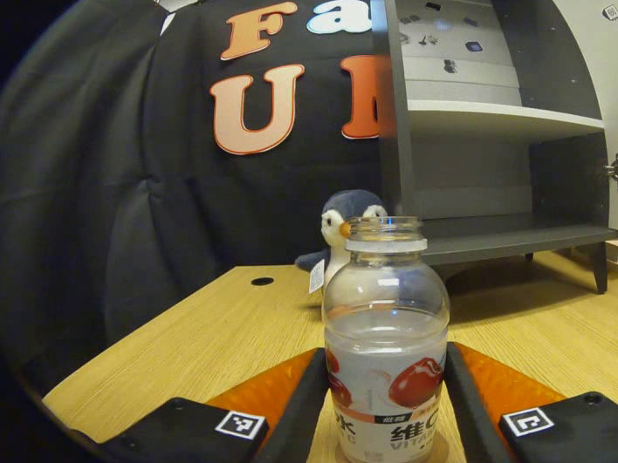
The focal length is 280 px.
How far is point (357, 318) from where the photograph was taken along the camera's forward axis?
0.110m

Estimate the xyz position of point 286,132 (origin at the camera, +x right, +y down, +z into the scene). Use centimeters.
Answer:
(-8.2, -33.5, 80.8)

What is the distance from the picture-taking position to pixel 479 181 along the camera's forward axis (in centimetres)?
53.0

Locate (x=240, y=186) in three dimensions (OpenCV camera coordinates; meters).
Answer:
(-0.224, -0.158, 0.874)

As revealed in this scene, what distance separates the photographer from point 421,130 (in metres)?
0.408

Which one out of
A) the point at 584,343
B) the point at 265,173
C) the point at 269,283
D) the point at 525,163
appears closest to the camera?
the point at 584,343

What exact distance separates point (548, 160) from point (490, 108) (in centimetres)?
31.2

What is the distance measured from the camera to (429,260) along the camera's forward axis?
33.0 cm

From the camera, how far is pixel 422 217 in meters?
0.577

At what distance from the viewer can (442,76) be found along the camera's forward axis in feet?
1.718

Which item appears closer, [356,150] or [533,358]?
[533,358]

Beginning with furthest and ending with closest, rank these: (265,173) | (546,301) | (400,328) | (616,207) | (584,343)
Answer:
1. (265,173)
2. (546,301)
3. (616,207)
4. (584,343)
5. (400,328)

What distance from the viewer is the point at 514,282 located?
43.6 cm

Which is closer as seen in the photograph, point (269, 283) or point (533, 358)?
point (533, 358)

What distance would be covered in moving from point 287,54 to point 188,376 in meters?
0.992

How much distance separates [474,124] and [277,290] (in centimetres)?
55.8

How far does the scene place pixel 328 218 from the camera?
42.6cm

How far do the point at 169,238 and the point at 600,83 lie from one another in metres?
1.207

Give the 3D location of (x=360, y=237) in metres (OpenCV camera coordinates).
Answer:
(0.023, 0.003, 0.122)

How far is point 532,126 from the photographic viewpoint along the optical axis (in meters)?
0.308

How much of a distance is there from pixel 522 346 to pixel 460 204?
393 mm

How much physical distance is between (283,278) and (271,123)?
51.9 cm
